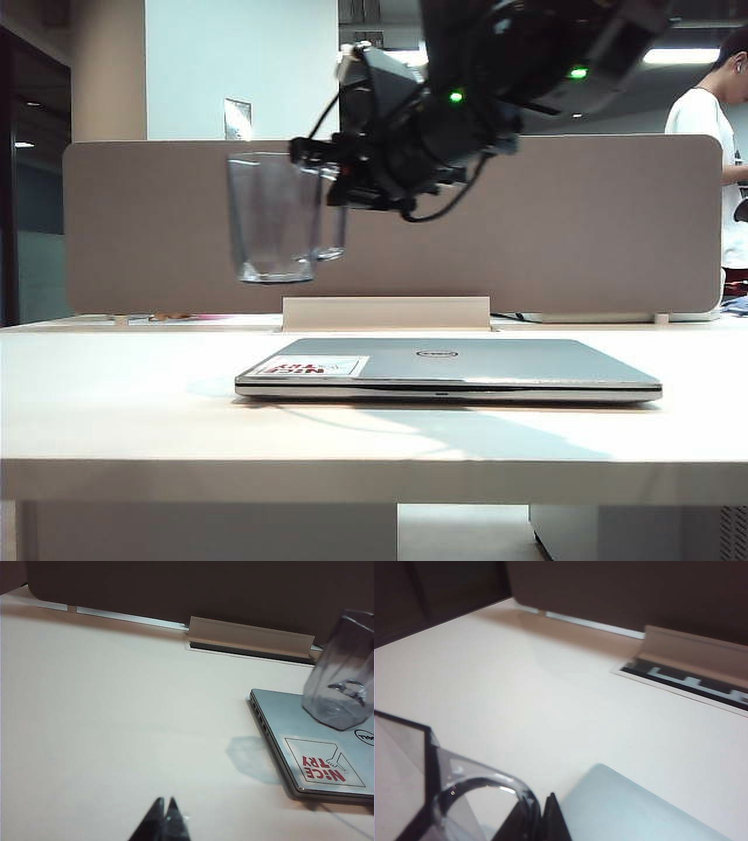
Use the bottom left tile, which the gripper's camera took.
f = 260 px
Distance from the claw tips to the closed silver laptop seen at (274,731) is estimated at 0.309 m.
The straight-line distance between the gripper tips and the cup seen at (341,677) is 0.220 m.
